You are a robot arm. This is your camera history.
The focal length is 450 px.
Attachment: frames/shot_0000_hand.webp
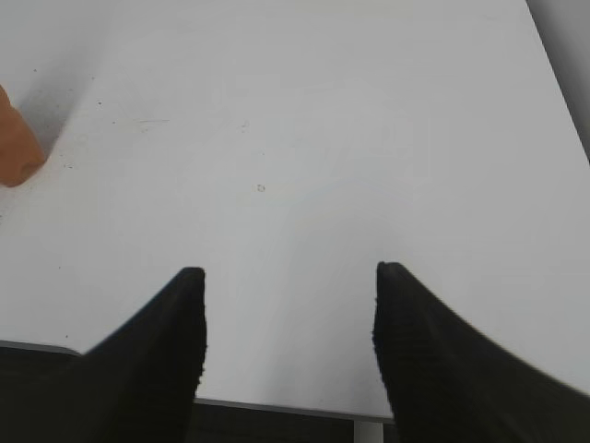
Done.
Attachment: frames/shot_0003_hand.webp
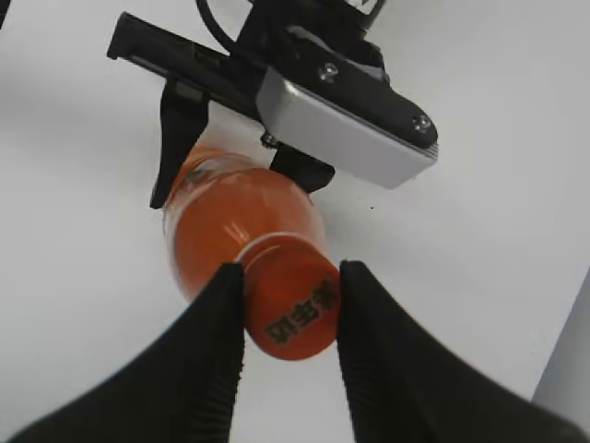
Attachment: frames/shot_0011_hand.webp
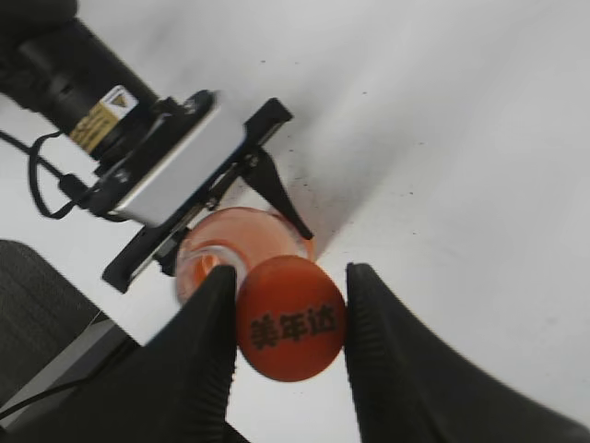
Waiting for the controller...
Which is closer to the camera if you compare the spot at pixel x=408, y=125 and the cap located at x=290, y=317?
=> cap located at x=290, y=317
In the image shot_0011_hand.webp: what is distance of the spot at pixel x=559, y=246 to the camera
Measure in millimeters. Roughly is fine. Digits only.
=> 380
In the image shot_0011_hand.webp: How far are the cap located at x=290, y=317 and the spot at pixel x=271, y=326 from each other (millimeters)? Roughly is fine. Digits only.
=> 5
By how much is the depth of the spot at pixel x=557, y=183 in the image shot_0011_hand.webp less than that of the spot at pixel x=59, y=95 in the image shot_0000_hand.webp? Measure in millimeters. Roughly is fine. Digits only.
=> 87
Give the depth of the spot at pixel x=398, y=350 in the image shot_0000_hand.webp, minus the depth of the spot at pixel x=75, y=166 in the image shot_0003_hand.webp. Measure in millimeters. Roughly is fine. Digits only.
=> -220
